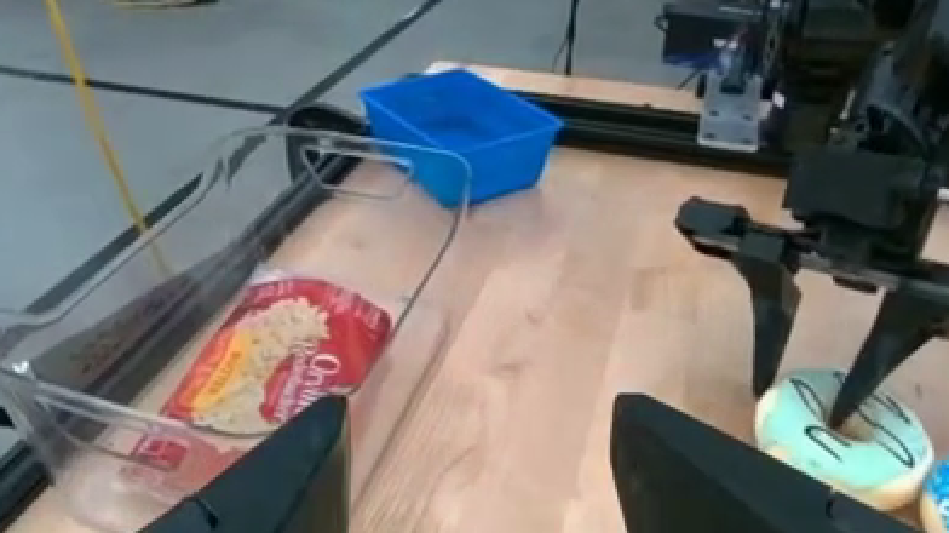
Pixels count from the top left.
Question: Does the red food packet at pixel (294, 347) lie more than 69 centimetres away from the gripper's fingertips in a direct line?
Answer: No.

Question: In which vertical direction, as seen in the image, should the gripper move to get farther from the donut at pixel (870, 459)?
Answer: Up.

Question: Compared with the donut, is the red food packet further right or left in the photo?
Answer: Left.

